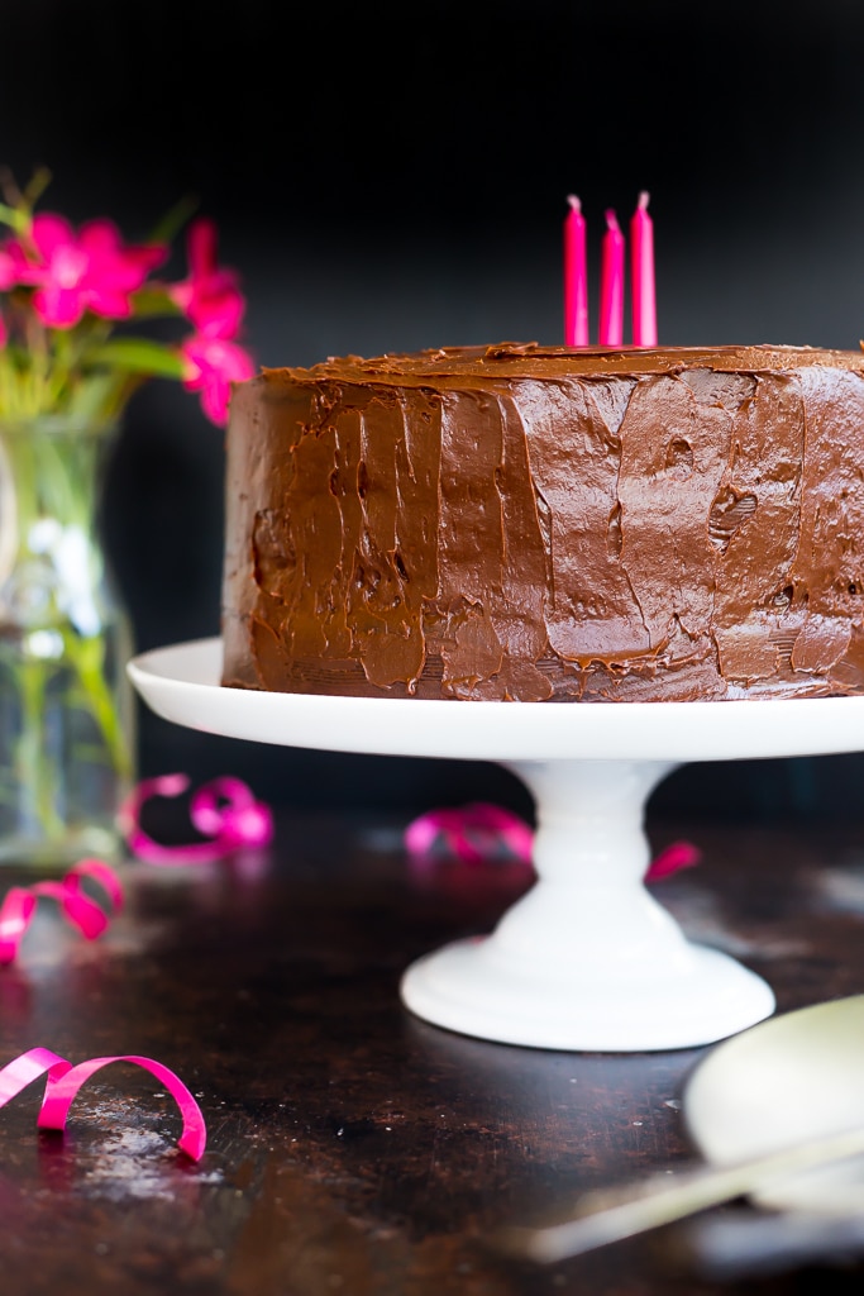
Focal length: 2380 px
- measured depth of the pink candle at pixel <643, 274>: 65.6 centimetres
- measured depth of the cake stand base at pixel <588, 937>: 66.6 centimetres
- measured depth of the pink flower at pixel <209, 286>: 81.9 centimetres
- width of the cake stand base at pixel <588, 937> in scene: 9.7 centimetres
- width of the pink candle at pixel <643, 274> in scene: 0.6 centimetres
